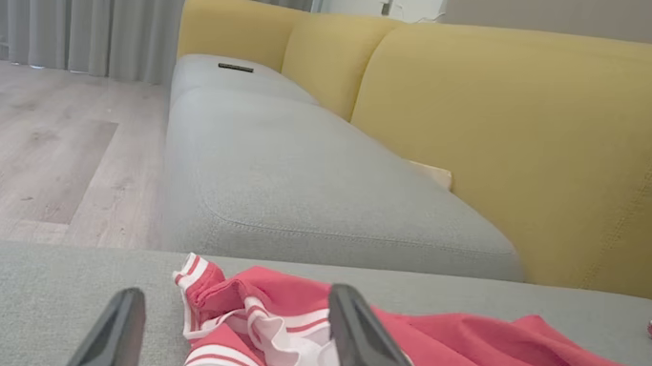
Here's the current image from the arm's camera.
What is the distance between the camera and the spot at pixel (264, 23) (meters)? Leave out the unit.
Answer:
2.8
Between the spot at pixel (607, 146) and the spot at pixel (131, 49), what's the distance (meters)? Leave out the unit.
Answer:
3.3
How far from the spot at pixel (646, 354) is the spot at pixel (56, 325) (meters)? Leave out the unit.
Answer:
0.5
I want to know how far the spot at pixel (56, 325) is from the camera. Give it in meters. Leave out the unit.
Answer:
0.3
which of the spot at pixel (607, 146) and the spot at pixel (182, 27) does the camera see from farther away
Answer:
spot at pixel (182, 27)
